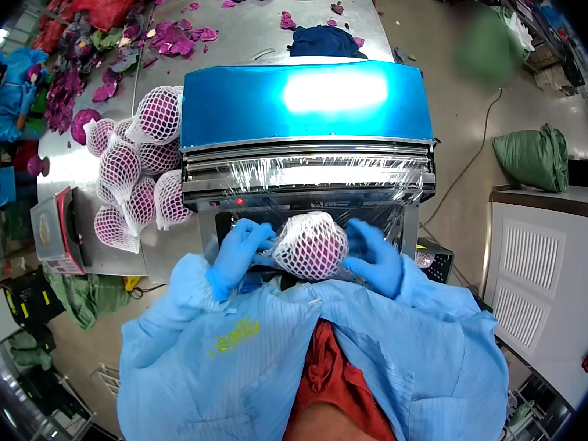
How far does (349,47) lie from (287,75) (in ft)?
0.90

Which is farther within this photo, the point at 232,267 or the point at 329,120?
the point at 329,120

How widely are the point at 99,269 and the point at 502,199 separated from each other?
2321 mm

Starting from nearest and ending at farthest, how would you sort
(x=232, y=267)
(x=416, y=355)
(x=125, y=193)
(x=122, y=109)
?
(x=416, y=355), (x=232, y=267), (x=125, y=193), (x=122, y=109)

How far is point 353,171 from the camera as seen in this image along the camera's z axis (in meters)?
0.38

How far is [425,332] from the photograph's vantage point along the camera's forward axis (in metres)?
0.20

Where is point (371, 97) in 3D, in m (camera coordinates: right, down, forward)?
(0.145, -0.228, 0.356)

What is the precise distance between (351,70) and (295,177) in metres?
0.24

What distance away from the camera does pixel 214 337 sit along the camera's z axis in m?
0.25

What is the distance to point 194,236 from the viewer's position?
1.875 feet

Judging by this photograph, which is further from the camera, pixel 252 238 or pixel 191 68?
pixel 191 68

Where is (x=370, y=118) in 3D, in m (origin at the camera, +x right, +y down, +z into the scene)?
(0.139, -0.184, 0.363)

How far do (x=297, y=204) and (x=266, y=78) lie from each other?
0.25 m

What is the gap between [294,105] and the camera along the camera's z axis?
359 mm

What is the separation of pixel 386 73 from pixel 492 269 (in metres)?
1.67

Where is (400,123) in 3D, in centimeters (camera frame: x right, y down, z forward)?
(20.2, -18.1, 36.2)

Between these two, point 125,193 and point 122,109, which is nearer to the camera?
point 125,193

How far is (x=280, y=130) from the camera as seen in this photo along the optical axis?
368mm

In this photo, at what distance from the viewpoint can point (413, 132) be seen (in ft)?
1.19

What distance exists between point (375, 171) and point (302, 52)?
0.37 meters

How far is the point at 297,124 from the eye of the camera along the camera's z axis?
0.37 meters

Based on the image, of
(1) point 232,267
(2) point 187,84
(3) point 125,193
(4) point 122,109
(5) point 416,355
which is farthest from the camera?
(4) point 122,109

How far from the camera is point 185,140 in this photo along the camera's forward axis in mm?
366
